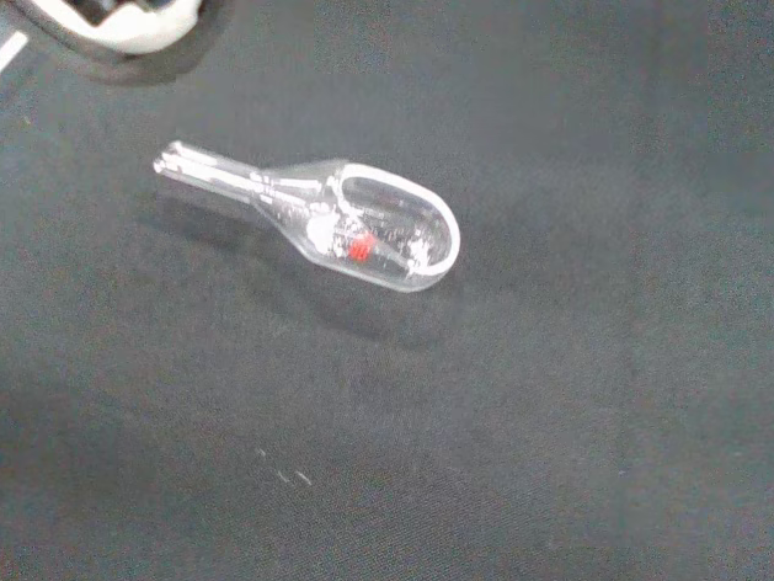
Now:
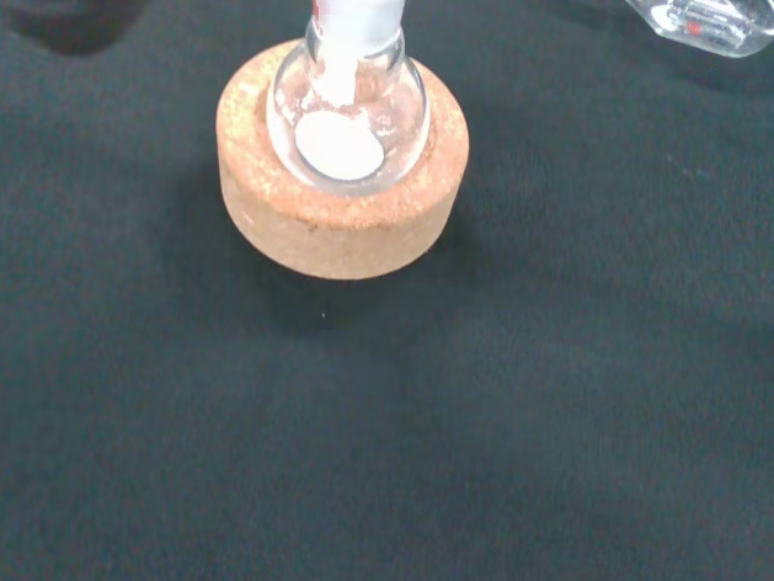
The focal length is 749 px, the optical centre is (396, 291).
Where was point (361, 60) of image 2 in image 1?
out of view
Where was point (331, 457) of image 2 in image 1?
out of view
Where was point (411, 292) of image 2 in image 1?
out of view
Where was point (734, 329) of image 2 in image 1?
out of view
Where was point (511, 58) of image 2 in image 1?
[96, 303]
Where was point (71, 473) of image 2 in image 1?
out of view
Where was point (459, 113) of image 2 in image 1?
out of view
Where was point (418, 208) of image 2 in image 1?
out of view
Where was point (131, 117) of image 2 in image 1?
out of view
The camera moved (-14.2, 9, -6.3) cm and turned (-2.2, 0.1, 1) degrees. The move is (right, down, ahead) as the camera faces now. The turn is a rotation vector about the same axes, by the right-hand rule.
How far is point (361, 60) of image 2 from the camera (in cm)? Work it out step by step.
Match in image 1: out of view, so can't triangulate
Estimated depth ≈ 19.9 cm
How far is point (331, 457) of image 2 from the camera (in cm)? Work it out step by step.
Match in image 1: out of view, so can't triangulate
Estimated depth ≈ 21.0 cm
